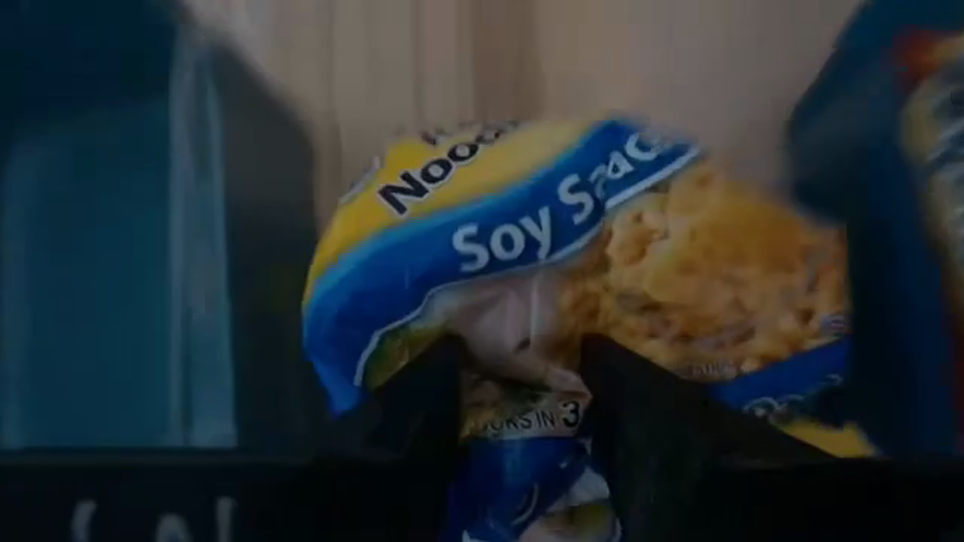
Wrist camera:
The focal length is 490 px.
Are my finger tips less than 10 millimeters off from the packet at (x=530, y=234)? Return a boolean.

false

